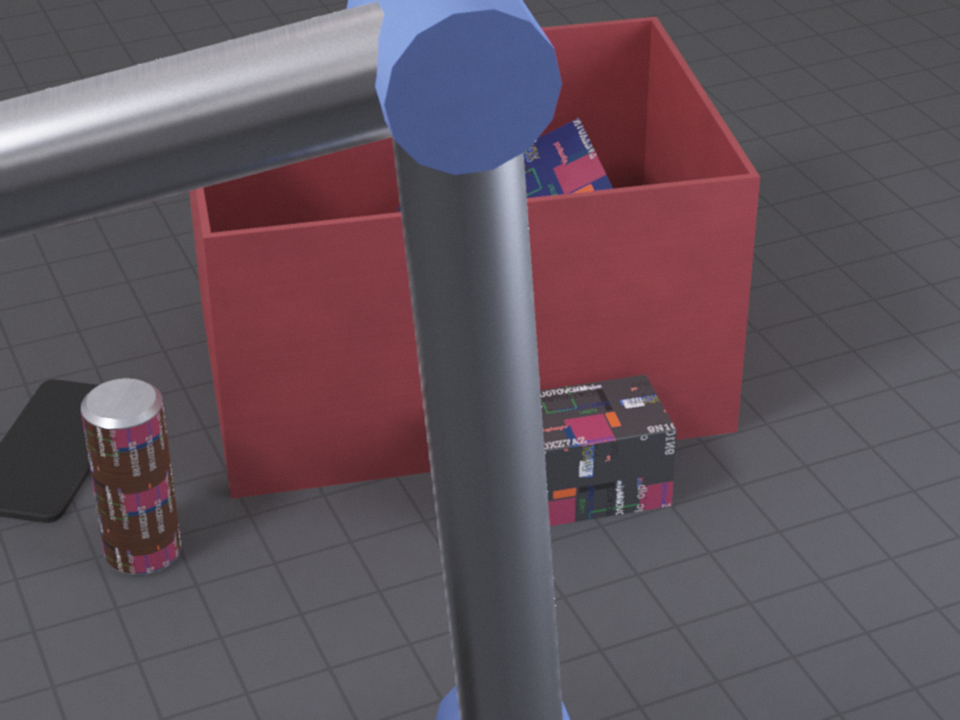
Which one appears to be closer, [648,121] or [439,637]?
[439,637]

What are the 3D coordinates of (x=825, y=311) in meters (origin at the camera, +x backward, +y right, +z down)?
(-1.564, 0.283, -0.040)

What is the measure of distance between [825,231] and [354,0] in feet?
3.107

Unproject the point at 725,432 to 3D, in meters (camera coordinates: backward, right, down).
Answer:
(-1.430, 0.184, 0.054)

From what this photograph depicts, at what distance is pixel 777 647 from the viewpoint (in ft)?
4.081

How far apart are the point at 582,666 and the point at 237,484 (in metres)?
0.296

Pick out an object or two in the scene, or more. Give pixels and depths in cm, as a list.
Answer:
- phone [45, 454]: 140.2 cm

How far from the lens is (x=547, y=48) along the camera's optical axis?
2.445 ft

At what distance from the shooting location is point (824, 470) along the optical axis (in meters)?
1.394

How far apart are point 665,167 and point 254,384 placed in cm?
40.3

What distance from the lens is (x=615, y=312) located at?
134.6 cm

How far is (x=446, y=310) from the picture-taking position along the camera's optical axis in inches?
32.46

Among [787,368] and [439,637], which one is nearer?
[439,637]

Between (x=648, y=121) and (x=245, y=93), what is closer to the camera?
(x=245, y=93)

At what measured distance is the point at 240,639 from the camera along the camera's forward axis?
125.3 cm

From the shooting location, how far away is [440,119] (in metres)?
0.751

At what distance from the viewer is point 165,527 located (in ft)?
4.229

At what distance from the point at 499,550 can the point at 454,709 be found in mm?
165
